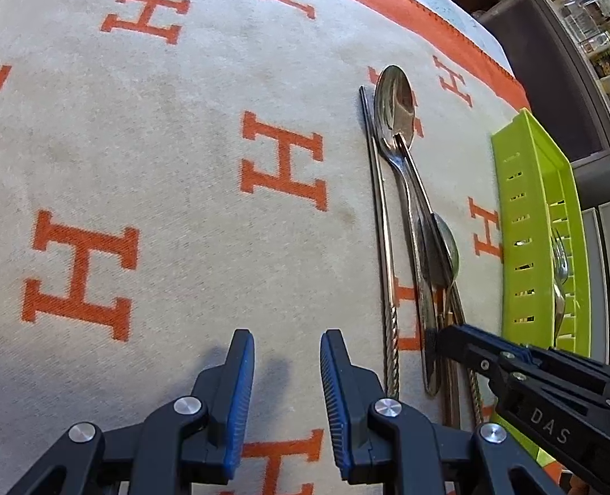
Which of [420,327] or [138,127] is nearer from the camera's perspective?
[138,127]

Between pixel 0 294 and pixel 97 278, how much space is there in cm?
4.3

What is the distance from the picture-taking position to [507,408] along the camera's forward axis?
0.125m

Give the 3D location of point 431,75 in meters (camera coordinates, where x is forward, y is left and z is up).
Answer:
(0.266, -0.113, 0.151)

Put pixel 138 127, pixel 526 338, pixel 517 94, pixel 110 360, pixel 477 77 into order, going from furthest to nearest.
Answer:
1. pixel 517 94
2. pixel 477 77
3. pixel 526 338
4. pixel 138 127
5. pixel 110 360

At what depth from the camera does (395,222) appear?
0.199 metres

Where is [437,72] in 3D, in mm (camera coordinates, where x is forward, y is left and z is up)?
(274, -123, 159)

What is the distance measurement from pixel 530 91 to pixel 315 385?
88.8cm

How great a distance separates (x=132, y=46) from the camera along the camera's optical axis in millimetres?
144

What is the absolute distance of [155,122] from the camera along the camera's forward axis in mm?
143

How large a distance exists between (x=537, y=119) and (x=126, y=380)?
90.5 cm

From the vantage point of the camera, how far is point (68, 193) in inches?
4.65

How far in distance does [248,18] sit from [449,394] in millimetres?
266

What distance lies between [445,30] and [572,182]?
21.9 centimetres

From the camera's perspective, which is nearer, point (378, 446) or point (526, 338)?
point (378, 446)

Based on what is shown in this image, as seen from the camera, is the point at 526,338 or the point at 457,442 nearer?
the point at 457,442

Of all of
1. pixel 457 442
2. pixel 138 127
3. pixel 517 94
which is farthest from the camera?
pixel 517 94

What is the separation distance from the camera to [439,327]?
0.196m

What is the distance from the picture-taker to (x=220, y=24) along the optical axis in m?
0.173

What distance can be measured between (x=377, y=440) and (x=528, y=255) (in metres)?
0.226

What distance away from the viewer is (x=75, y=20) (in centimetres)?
13.0

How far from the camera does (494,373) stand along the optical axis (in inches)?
5.76

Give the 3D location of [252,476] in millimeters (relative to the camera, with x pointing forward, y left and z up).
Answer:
(128, 21, -100)
